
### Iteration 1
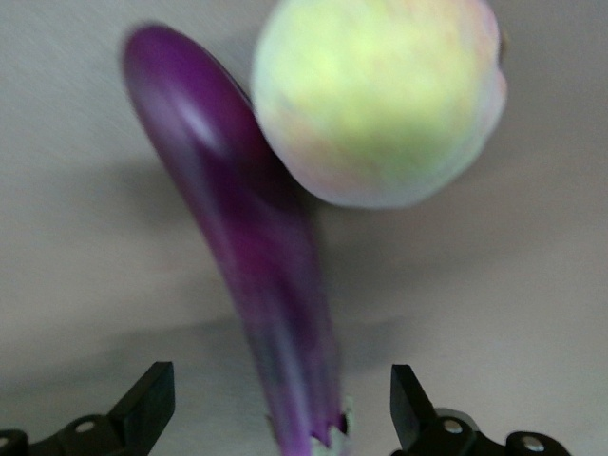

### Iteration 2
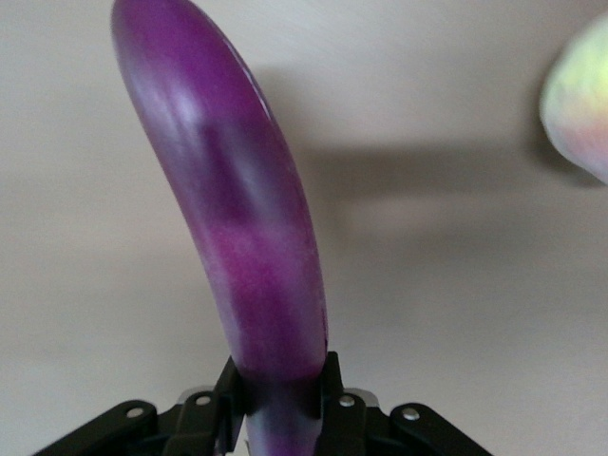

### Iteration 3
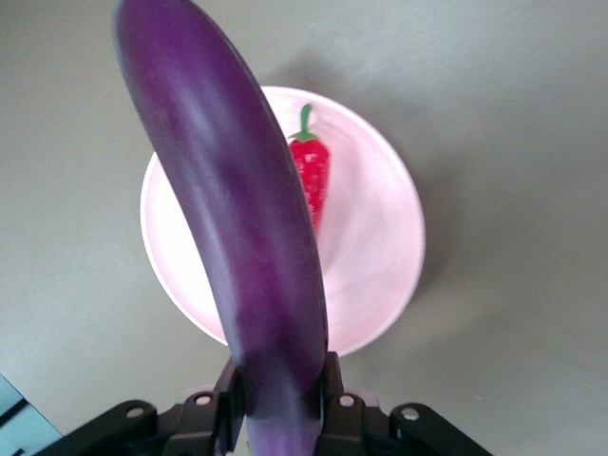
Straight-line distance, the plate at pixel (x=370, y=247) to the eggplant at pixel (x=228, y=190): seventeen centimetres.
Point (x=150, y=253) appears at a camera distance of twenty-eight centimetres.
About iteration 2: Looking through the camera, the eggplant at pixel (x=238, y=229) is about nine centimetres away.
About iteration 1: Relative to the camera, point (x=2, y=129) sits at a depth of thirteen centimetres.
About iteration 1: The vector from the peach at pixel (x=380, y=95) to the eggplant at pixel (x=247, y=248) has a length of seven centimetres.
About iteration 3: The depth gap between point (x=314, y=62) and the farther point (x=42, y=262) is ten centimetres.
